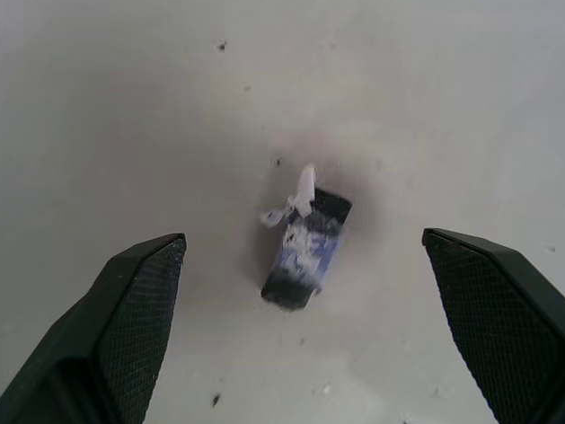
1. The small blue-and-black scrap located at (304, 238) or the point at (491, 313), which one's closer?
That's the point at (491, 313).
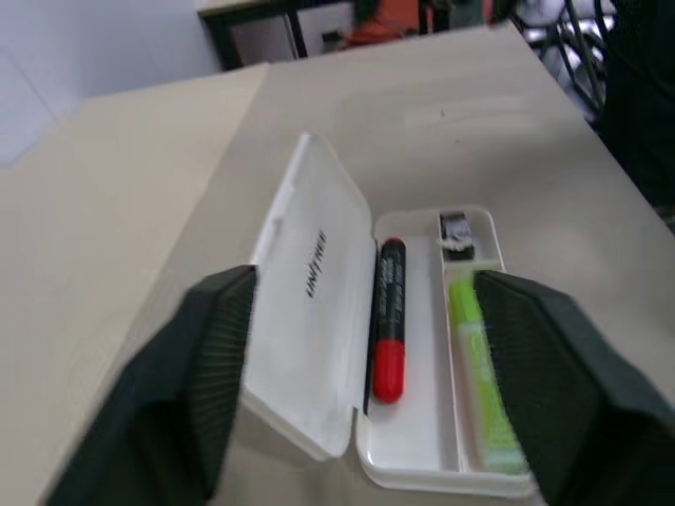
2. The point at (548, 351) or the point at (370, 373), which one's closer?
That's the point at (548, 351).
